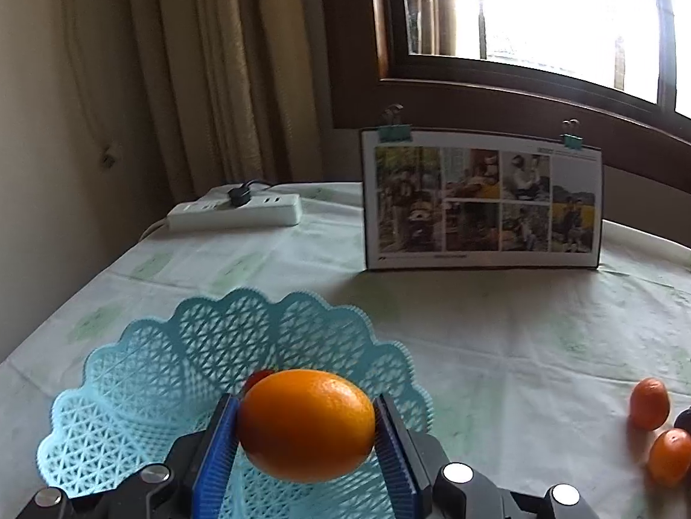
distance from the photo board seen at (482, 202) to the light blue lattice basket seen at (139, 399) - 14.1 inches
estimated depth of the curtain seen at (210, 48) - 23.1 inches
camera range to the pale tablecloth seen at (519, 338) - 10.8 inches
true width of the orange - 1.7 inches
the orange/the photo board farther from lens - the photo board
